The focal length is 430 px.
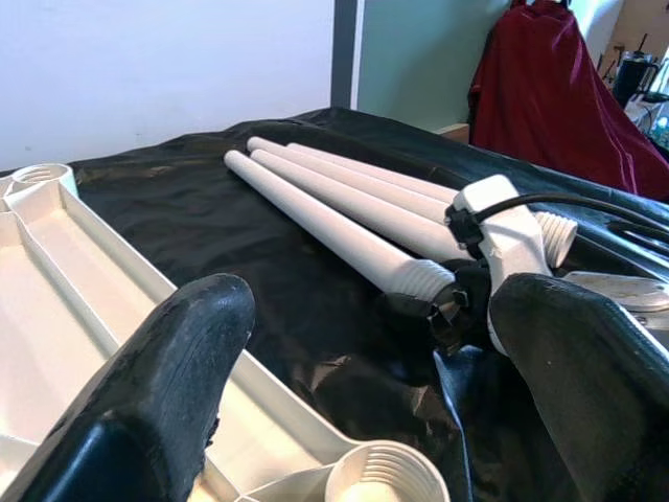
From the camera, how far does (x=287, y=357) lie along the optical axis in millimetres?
288

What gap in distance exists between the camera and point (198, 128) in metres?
0.78

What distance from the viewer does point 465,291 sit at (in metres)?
0.26

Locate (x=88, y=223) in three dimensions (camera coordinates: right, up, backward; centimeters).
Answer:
(-22.2, 2.3, -37.3)

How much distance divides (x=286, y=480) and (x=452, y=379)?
0.12 metres

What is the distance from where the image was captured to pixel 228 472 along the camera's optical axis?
203 mm

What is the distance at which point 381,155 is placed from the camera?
22.84 inches

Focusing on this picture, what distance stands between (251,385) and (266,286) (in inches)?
4.68

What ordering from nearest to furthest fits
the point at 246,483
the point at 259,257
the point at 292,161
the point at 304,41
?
the point at 246,483 → the point at 259,257 → the point at 292,161 → the point at 304,41

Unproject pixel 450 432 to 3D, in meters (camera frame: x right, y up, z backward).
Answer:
(0.063, -0.104, -0.241)

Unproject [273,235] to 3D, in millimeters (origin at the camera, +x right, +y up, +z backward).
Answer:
(-65, 14, -420)

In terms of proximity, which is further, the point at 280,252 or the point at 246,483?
the point at 280,252

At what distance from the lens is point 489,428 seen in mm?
245

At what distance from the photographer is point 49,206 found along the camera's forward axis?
1.326 feet

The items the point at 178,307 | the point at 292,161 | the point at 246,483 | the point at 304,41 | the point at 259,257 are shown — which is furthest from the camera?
the point at 304,41

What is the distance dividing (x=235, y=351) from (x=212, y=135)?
61.7cm

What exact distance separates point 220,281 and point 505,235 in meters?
0.19

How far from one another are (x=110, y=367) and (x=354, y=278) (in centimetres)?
30.6

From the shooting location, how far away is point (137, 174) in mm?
539

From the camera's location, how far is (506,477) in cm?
22.2

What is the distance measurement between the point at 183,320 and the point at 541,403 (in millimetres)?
70

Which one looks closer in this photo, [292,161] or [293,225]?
[293,225]
